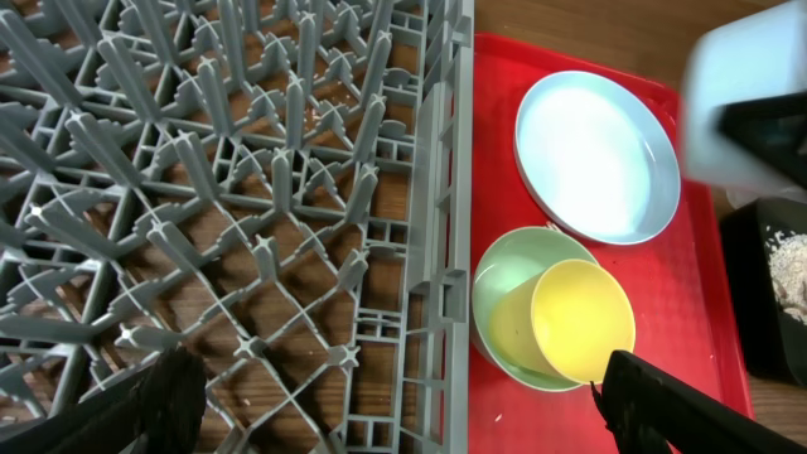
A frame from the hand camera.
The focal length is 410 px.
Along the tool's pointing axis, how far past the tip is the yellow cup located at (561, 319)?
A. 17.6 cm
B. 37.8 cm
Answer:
A. 17.6 cm
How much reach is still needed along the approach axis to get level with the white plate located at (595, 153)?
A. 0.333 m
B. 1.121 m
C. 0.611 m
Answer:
A. 0.333 m
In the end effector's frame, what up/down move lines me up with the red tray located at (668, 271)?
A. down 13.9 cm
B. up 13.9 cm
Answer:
A. down 13.9 cm
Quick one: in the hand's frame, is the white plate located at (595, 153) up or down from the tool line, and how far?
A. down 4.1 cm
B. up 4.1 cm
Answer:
A. down 4.1 cm
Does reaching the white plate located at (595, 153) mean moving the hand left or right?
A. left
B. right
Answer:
B. right
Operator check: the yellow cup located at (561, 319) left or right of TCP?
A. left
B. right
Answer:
B. right
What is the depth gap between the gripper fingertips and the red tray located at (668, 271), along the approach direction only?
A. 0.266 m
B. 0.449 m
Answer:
A. 0.266 m
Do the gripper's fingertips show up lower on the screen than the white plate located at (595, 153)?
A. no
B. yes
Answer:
B. yes
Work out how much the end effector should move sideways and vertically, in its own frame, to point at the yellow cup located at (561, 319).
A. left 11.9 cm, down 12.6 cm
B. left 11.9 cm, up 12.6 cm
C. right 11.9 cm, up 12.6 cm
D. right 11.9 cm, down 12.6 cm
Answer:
D. right 11.9 cm, down 12.6 cm
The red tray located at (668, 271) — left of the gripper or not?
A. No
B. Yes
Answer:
A. No
